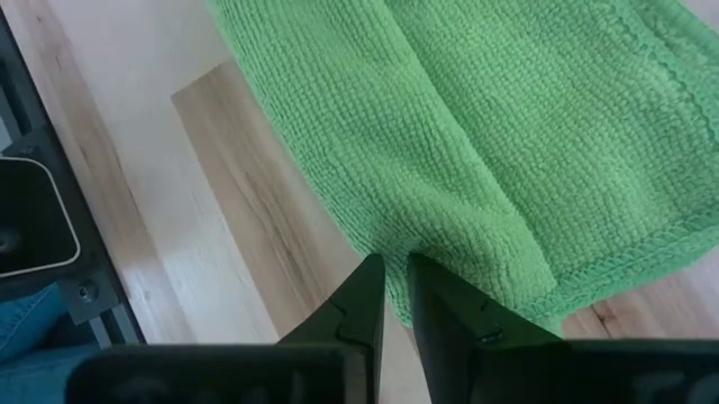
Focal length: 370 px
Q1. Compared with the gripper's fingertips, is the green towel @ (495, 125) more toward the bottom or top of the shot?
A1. Top.

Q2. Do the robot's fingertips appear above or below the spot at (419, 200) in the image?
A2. Below.

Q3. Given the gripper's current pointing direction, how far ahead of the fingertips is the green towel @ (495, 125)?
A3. About 0.6 inches.

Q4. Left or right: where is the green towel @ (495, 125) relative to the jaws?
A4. Right.

